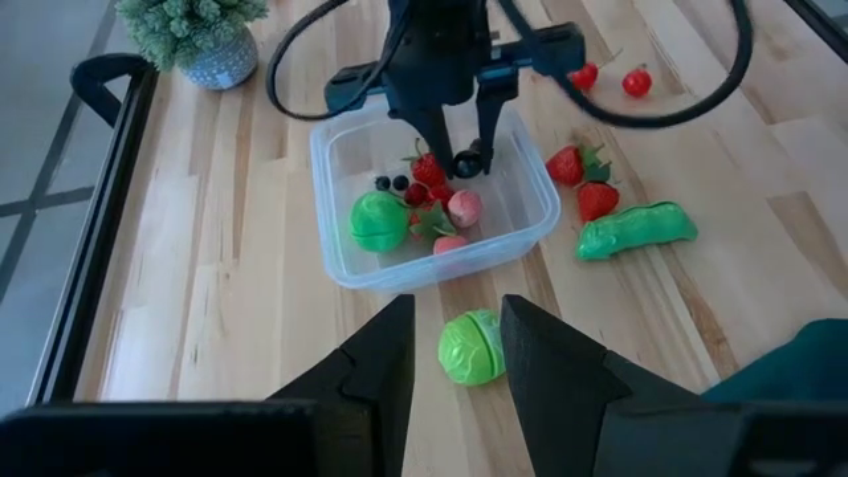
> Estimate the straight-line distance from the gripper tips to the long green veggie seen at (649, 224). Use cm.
I'd put it at 26.8 centimeters.
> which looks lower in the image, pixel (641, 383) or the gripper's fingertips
In the image, pixel (641, 383) appears lower than the gripper's fingertips.
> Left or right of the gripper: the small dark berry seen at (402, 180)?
Left!
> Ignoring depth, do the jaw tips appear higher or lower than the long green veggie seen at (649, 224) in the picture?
In the picture, the jaw tips appear lower than the long green veggie seen at (649, 224).
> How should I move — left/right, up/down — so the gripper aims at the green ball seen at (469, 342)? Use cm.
About 1.8 centimeters right and 10.7 centimeters down.
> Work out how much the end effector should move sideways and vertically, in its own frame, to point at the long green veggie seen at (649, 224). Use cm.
Shift 15.7 centimeters right and 4.2 centimeters down.
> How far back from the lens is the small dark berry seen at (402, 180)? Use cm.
Somewhere near 38.7 centimeters.
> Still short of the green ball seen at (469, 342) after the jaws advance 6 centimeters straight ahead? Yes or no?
Yes.
